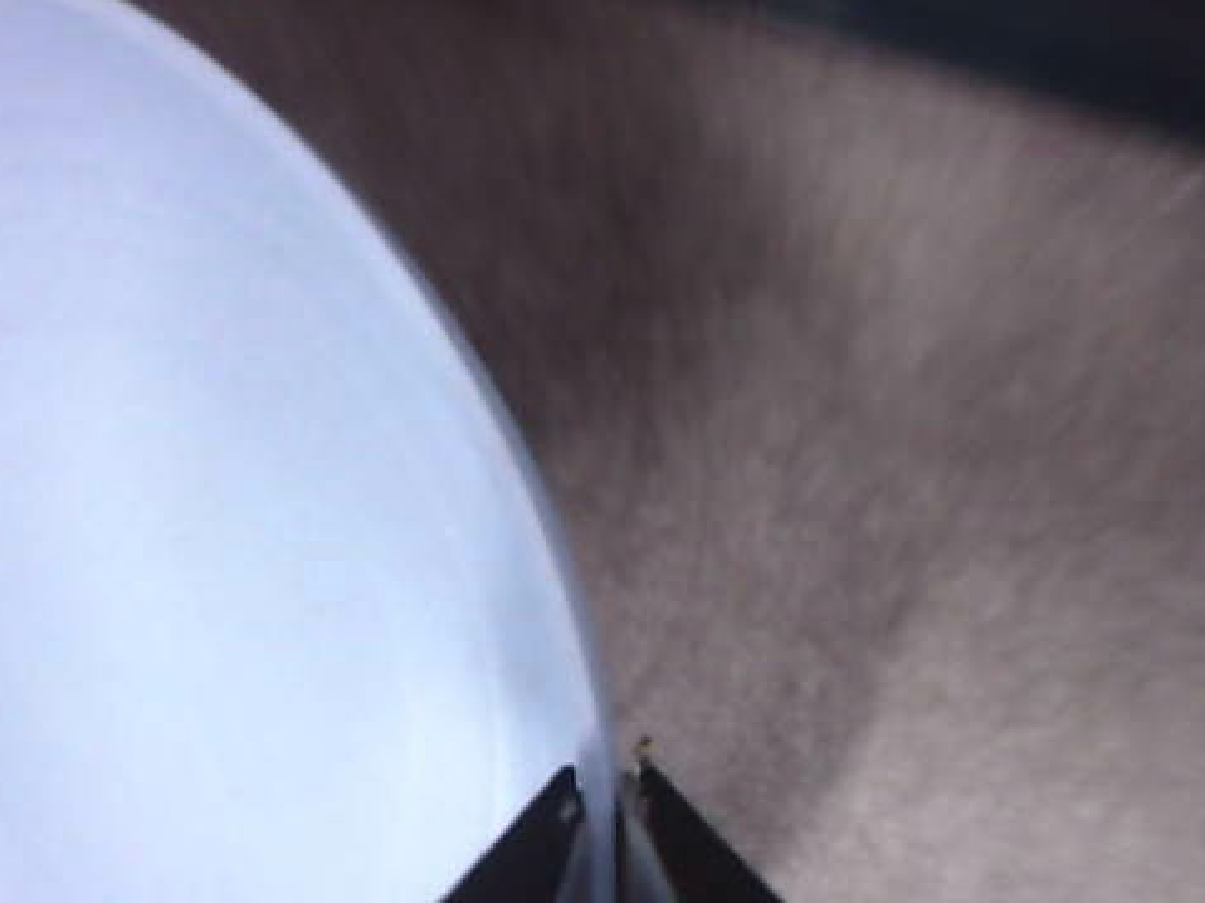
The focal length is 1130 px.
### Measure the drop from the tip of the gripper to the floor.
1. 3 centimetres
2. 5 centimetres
2

